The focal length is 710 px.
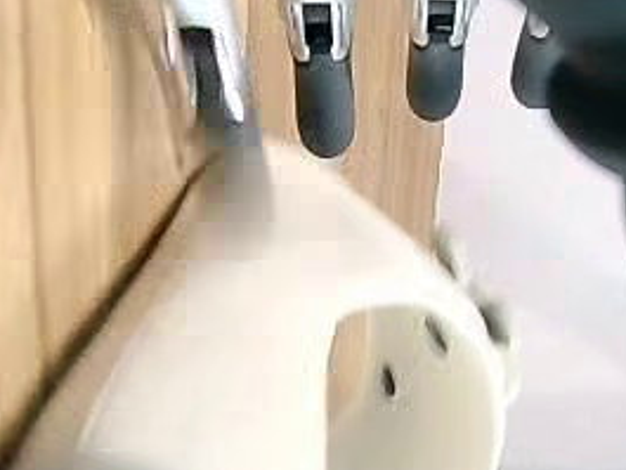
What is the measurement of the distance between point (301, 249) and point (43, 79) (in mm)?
48

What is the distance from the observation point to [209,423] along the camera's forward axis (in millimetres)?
123

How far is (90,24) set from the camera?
0.356 feet

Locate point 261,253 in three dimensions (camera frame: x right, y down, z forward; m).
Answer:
(-0.007, 0.002, 0.098)

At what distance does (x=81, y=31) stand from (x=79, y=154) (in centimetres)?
2.6

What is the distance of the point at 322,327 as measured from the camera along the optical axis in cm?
9.5

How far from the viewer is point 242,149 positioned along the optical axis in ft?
0.381

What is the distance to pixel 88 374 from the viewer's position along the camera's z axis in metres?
0.129

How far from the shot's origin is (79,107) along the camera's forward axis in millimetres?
126

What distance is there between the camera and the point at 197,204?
0.350 feet

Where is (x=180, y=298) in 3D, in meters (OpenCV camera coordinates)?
(-0.027, 0.013, 0.147)

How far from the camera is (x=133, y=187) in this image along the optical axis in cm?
14.4

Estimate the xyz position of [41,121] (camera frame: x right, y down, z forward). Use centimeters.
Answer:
(-4.4, -1.9, 12.0)

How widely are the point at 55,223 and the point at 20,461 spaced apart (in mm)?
40

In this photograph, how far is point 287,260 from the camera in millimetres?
99
